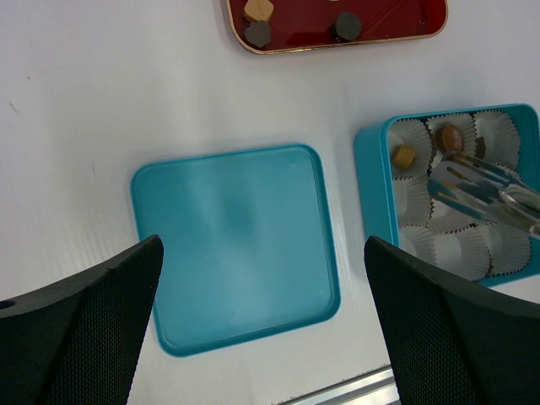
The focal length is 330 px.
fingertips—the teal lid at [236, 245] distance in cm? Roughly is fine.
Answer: 18
